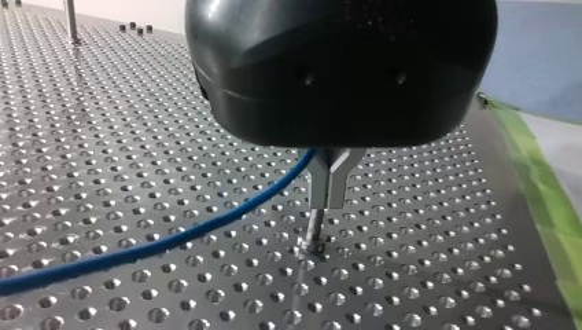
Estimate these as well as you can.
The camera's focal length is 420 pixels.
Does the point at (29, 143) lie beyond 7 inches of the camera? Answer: yes
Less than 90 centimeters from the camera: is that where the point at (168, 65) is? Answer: yes
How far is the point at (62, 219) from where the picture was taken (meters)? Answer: 0.245 meters
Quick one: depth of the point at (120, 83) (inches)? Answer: 17.8 inches
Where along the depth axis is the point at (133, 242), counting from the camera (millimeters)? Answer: 240 millimeters
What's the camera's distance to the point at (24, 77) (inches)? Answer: 16.8 inches
